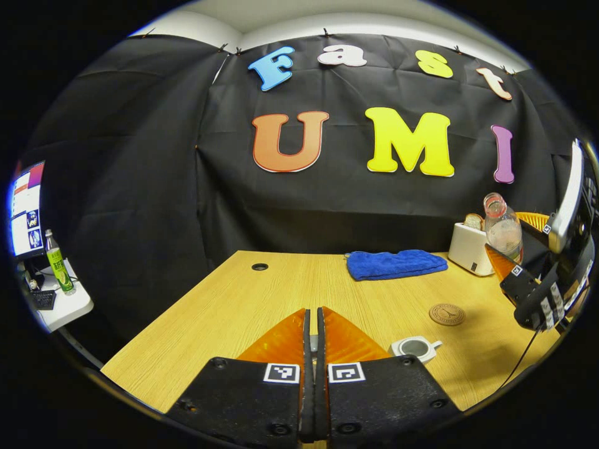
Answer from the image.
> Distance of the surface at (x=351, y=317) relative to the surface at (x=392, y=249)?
Around 435 millimetres
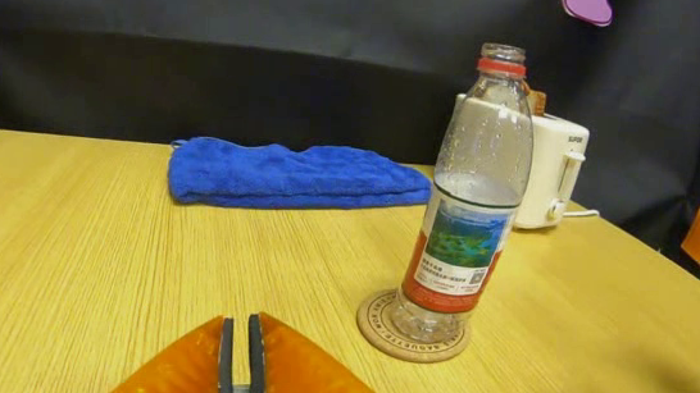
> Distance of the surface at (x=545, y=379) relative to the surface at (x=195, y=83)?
Around 592 millimetres
